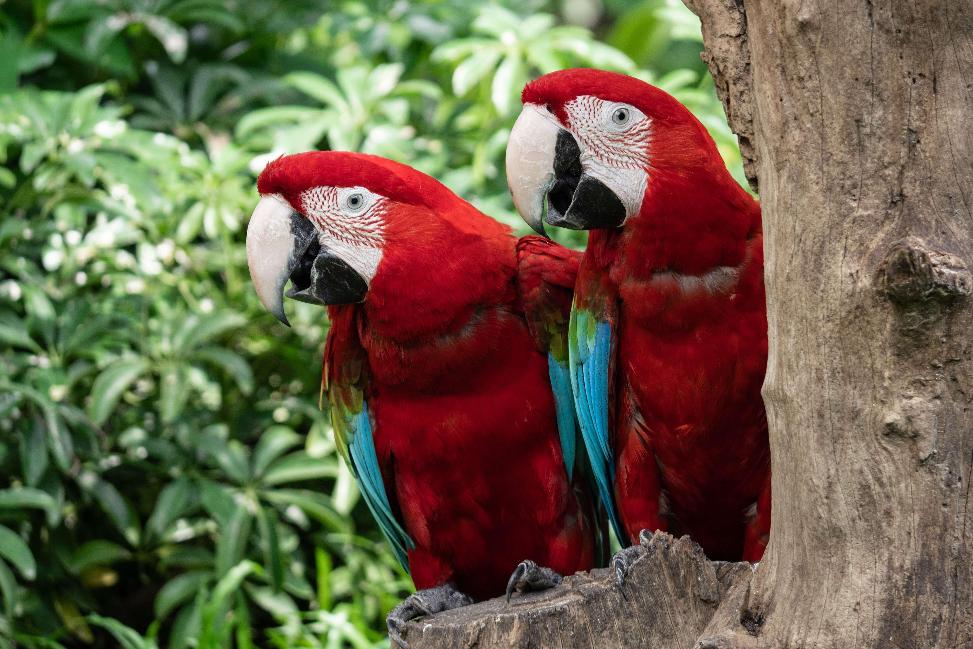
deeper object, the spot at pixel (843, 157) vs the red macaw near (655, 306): the red macaw near (655, 306)
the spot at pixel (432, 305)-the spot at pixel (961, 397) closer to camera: the spot at pixel (961, 397)
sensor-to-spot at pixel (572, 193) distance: 1.09 m
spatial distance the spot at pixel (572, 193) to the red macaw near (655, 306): 0.12 m
